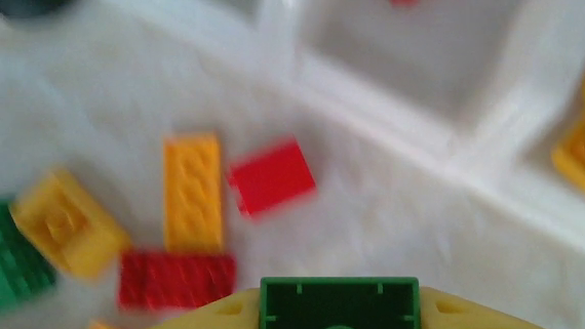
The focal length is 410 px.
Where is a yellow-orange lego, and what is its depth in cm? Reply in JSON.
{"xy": [59, 217], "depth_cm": 21.9}
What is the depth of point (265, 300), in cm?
7.5
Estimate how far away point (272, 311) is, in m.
0.08
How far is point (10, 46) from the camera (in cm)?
24.9
